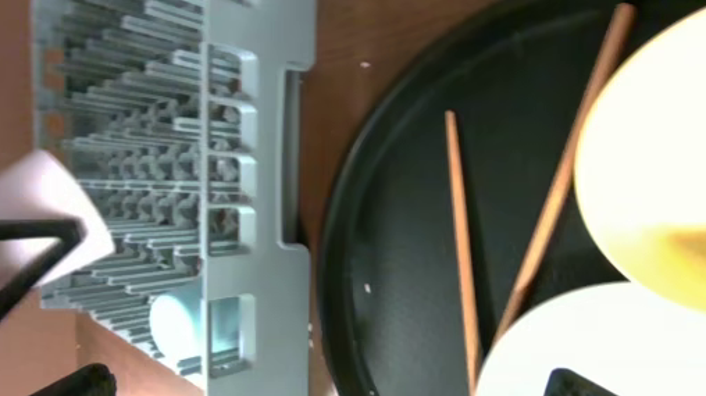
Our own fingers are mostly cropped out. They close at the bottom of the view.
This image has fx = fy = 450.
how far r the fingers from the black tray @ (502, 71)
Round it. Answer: approx. 24 cm
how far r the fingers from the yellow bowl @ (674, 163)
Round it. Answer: approx. 21 cm
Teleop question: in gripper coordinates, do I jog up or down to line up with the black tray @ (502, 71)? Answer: up
